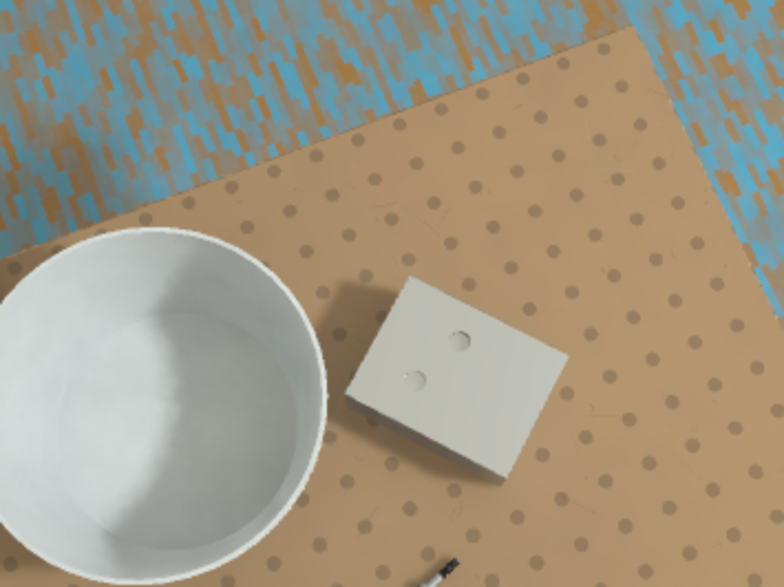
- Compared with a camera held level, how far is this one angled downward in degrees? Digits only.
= 75
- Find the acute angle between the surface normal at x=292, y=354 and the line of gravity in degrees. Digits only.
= 76
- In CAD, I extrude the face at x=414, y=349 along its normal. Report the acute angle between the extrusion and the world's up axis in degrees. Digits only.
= 0
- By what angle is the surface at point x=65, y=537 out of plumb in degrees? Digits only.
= 13
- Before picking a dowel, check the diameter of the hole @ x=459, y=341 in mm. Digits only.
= 13
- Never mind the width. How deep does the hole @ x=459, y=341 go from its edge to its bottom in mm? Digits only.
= 5
